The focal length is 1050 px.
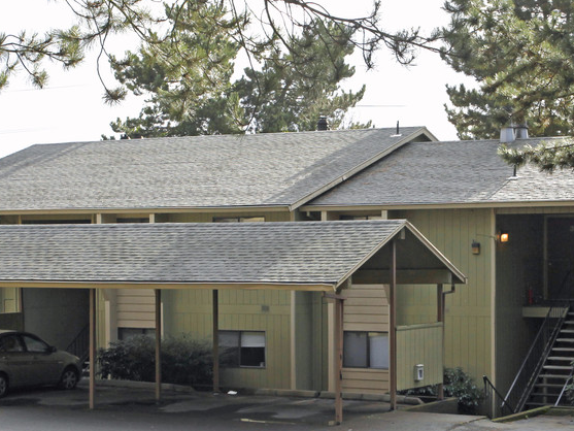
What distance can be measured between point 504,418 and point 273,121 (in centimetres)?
3188

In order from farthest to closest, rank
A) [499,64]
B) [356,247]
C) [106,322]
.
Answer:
[106,322] > [356,247] > [499,64]

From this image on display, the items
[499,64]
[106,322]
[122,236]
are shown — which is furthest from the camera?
[106,322]

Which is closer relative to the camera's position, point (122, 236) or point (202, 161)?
point (122, 236)

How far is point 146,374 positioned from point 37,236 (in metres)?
4.78

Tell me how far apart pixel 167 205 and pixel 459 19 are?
54.7ft

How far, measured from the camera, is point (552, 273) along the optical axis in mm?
27935

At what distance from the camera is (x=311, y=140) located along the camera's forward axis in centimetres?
3035

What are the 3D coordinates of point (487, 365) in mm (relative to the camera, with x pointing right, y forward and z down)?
(4622, 24011, 3457)

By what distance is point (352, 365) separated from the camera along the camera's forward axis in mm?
25178

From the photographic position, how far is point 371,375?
24.5 metres

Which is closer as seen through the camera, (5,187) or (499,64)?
(499,64)

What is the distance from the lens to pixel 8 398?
22.9 metres

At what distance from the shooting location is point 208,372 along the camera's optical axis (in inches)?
1021

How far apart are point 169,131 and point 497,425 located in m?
33.5

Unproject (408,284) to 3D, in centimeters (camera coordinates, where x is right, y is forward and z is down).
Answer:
(257, 2218, 145)

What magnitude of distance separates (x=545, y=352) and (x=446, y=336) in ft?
7.84

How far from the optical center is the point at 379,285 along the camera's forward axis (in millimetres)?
22938

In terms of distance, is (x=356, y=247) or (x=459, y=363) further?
(x=459, y=363)

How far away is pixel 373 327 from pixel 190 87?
1389 centimetres

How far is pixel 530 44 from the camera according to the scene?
13779 mm

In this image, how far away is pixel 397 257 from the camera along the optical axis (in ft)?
68.4

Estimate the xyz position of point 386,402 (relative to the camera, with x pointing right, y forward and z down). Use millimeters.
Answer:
(2094, 22011, 3914)
